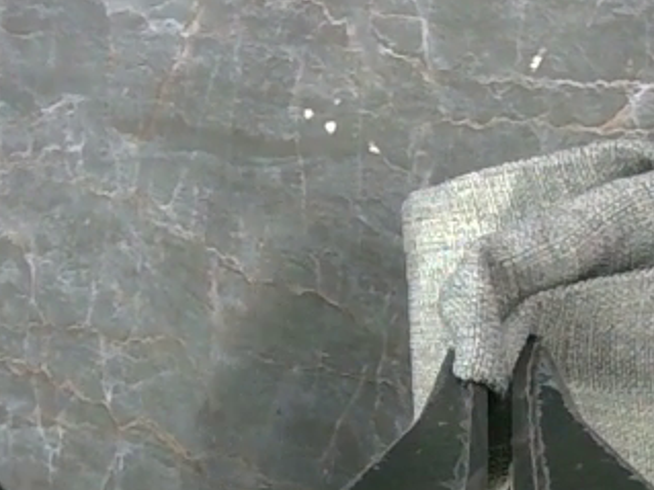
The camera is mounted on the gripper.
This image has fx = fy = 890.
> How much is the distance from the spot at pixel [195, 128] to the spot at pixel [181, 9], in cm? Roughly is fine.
About 3 centimetres
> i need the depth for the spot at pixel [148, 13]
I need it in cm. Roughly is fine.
About 26 centimetres
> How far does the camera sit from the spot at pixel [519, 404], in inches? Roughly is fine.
About 4 inches
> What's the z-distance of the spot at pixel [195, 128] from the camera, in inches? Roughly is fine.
About 10 inches
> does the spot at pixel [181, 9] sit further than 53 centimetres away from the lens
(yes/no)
No
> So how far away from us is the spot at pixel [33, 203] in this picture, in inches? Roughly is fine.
About 11 inches
